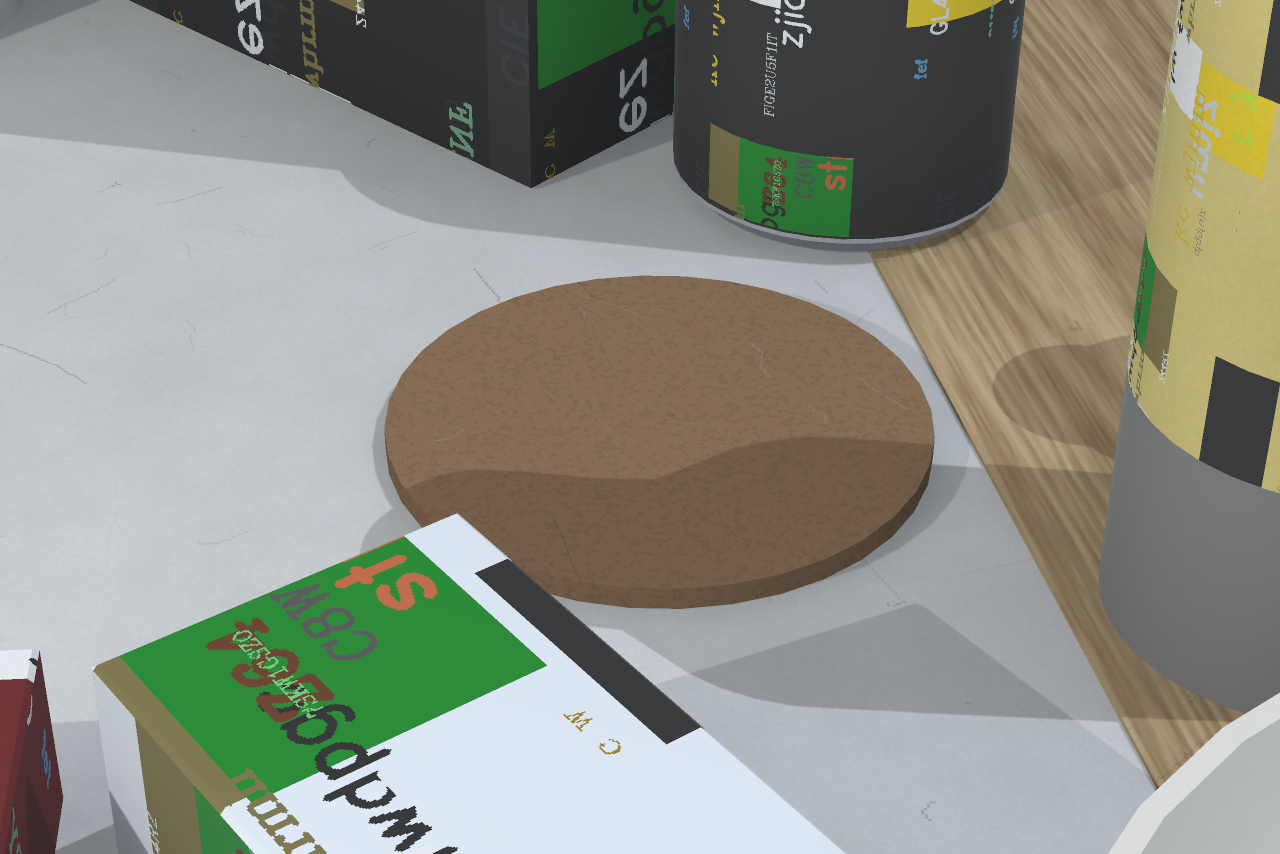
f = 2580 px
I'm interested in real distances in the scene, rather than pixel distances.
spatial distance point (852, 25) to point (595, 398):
8 cm
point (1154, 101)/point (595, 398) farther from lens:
point (1154, 101)
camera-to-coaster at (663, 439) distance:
43 cm
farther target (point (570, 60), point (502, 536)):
point (570, 60)
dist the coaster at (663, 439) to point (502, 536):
4 cm
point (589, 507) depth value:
42 cm
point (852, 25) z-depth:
46 cm
